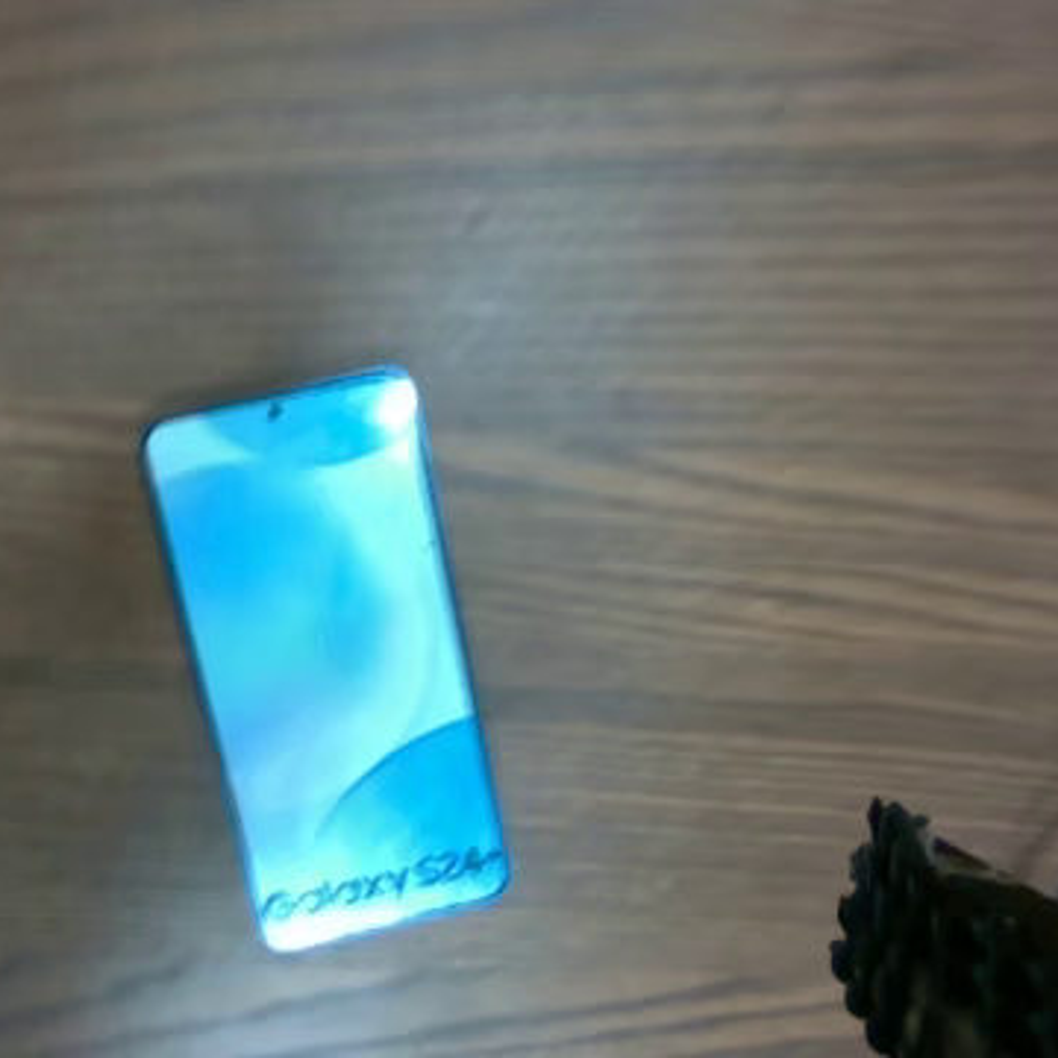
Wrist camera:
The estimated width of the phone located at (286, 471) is 7.3 centimeters.
